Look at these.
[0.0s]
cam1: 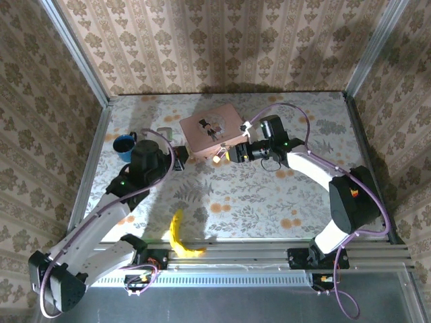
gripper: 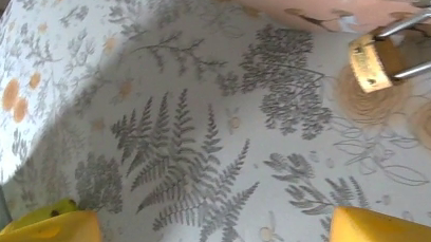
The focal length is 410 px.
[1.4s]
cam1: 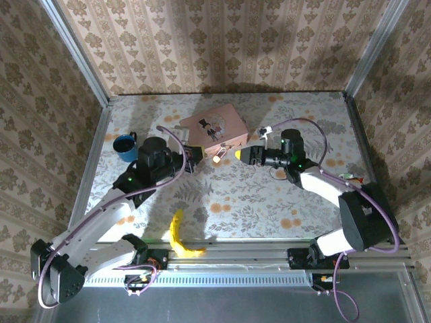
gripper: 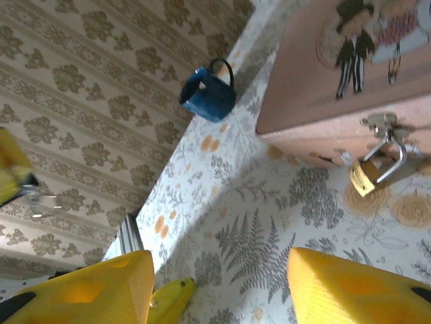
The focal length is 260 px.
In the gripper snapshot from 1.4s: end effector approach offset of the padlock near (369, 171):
5.1 inches
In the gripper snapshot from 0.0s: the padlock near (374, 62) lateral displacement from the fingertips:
right: 3.2 inches
